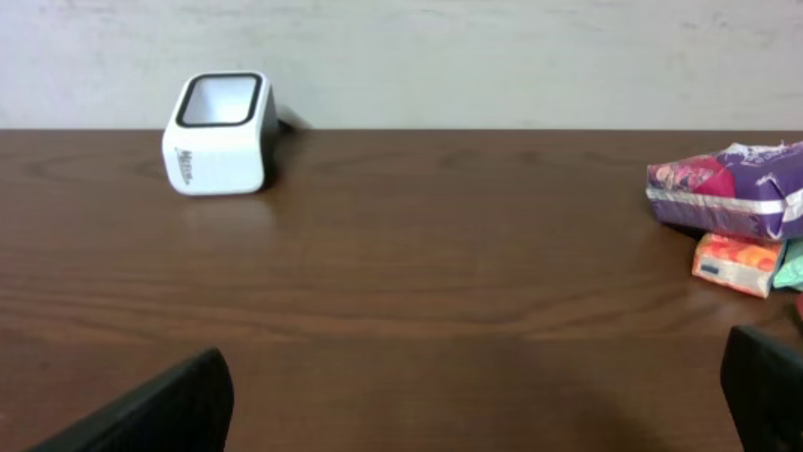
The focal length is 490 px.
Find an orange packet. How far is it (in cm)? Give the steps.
Location: (736, 260)
Endpoints: (729, 286), (743, 237)
Size in pixels = sqrt((743 - 729)^2 + (286 - 237)^2) = 51 px
True size: about 3.8 cm
Distance from the camera = focal length * true size / size in pixels = 490 * 3.8 / 51 = 36.5 cm
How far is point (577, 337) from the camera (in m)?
0.33
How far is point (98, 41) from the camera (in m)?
0.56
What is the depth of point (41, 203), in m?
0.46
